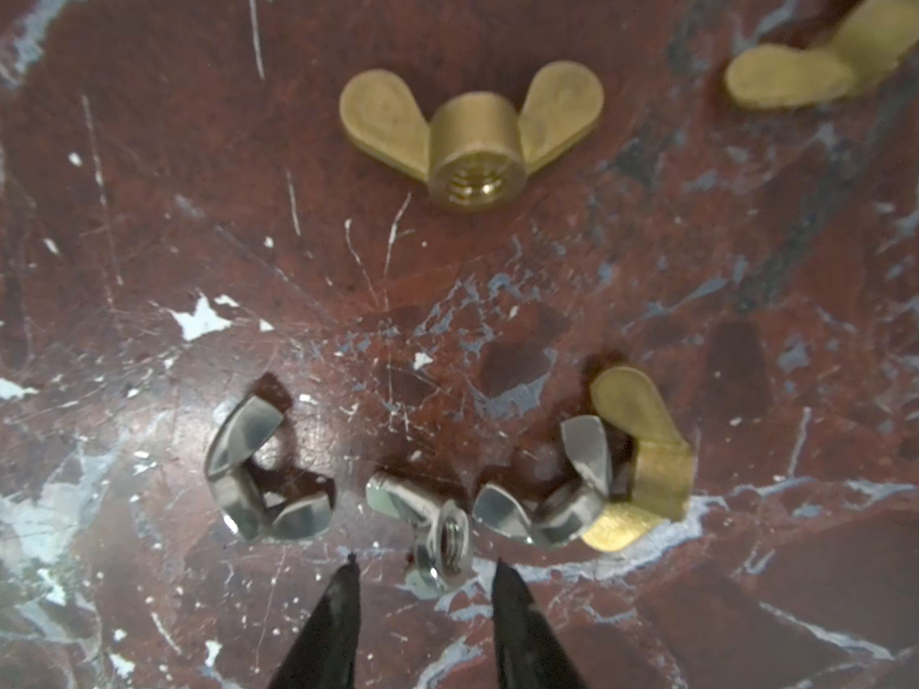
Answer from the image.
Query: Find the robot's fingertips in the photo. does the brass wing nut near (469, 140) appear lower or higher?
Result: Higher.
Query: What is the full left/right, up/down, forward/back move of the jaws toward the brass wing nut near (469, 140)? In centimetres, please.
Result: Right: 1 cm / up: 8 cm / forward: 2 cm.
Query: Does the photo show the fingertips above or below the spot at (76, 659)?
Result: Above.
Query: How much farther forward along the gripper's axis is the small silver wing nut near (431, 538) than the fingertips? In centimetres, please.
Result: 1 cm.
